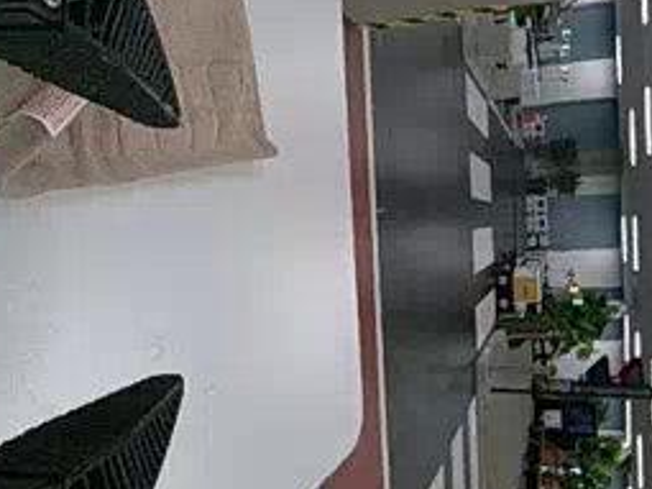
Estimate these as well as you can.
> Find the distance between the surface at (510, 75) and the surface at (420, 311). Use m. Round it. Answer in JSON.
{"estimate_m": 5.2}
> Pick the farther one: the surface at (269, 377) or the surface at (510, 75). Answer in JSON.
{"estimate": "surface at (510, 75)"}
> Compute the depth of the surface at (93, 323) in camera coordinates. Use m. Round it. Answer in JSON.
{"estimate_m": 0.3}
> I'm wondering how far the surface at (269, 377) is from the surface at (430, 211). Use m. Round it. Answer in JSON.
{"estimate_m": 4.3}
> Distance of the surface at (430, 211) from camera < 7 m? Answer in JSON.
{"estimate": true}
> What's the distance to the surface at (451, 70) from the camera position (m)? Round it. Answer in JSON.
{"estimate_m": 5.6}
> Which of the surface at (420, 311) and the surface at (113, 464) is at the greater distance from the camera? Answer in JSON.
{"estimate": "surface at (420, 311)"}
